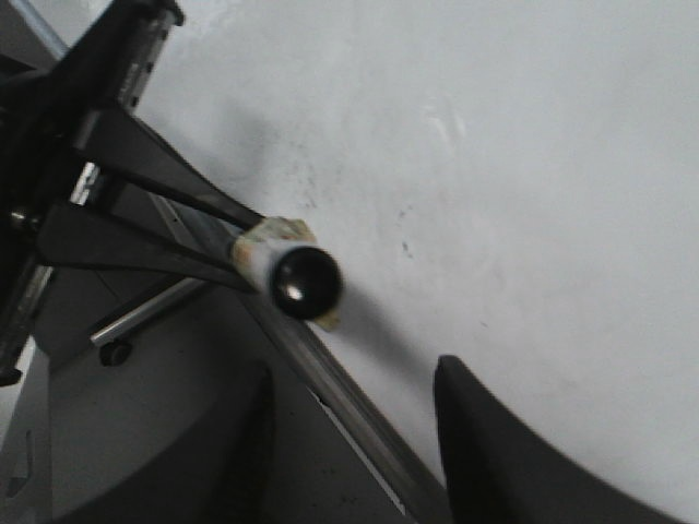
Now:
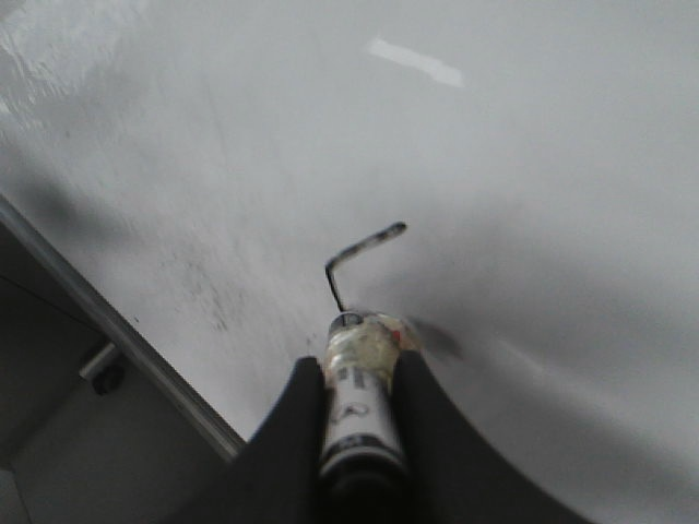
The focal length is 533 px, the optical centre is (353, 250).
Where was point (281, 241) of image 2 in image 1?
[396, 113]
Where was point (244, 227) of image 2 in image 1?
[360, 102]
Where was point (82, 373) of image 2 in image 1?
[93, 339]
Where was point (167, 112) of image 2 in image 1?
out of view
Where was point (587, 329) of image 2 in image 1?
out of view
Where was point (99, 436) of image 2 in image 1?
[93, 406]
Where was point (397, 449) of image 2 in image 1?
on the gripper
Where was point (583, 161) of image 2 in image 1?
out of view
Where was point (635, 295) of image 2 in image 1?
out of view
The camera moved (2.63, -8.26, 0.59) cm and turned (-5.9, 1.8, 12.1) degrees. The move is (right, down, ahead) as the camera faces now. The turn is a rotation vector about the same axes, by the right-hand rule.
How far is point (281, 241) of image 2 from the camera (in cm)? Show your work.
In image 1: (396, 113)
Lens distortion: small
Without the rotation = (396, 113) rotated by (5.9, -1.8, -12.1) degrees = (344, 49)
Disparity in y = 49 - 241 = -192 px
Pixels from centre = 49 - 250 = -201 px
Depth = (focal length · move down - pixels from centre · move ahead) / disparity = (533 · (-8.26) - (-201) · 0.59) / (-192) = (-4402.58 - (-118.59)) / (-192) = -4283.99 / (-192) = 22.3 cm
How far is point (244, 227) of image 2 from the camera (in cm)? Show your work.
In image 1: (360, 102)
Lens distortion: small
Without the rotation = (360, 102) rotated by (5.9, -1.8, -12.1) degrees = (305, 45)
Disparity in y = 45 - 227 = -182 px
Pixels from centre = 45 - 250 = -205 px
Depth = (focal length · move down - pixels from centre · move ahead) / disparity = (533 · (-8.26) - (-205) · 0.59) / (-182) = (-4402.58 - (-120.95)) / (-182) = -4281.63 / (-182) = 23.5 cm
